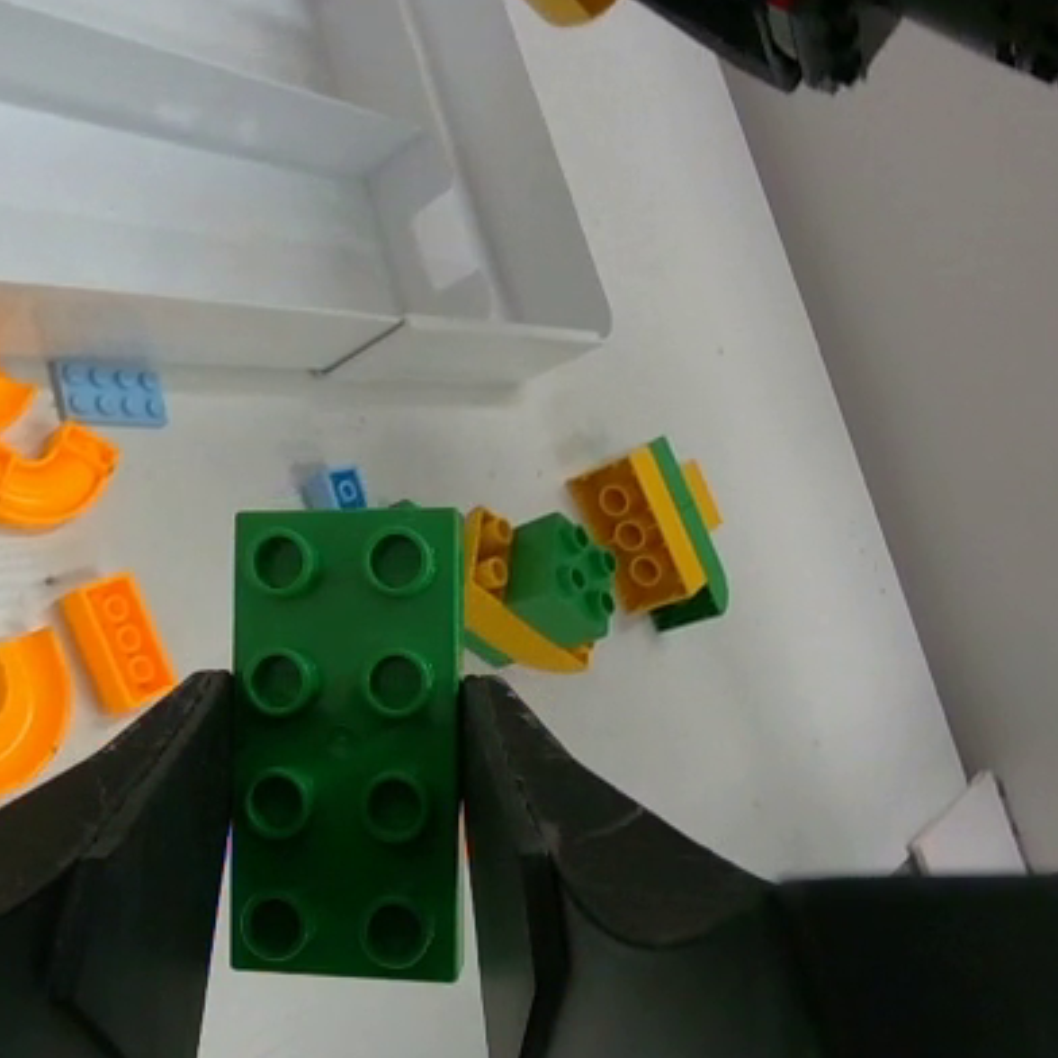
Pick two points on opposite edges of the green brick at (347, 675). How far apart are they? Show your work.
True span ≈ 6.2 cm
Edge pixels: (345, 975), (349, 511)
Apparent span = √((349 - 345)² + (975 - 511)²) = 464 px
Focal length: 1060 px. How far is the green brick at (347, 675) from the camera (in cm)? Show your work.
Depth = focal length · true span / apparent span = 1060 · 6.2 / 464 = 14.2 cm
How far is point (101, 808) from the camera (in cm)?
9.4
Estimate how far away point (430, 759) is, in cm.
14.0
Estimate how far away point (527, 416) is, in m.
0.437
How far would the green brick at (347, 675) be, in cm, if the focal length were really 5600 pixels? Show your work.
Depth = focal length · true span / apparent span = 5600 · 6.2 / 464 = 74.8 cm
